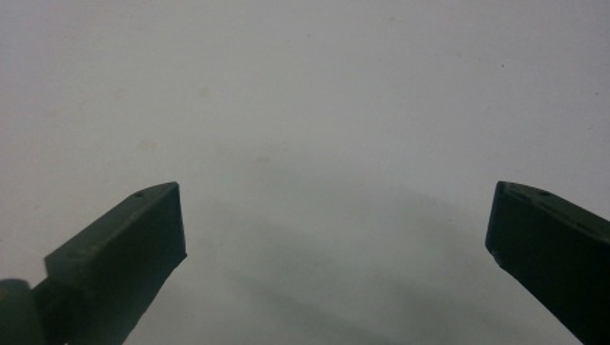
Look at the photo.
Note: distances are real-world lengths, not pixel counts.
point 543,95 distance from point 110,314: 220 mm
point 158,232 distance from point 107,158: 93 mm
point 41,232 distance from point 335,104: 146 mm
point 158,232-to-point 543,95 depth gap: 96 mm
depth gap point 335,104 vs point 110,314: 106 mm
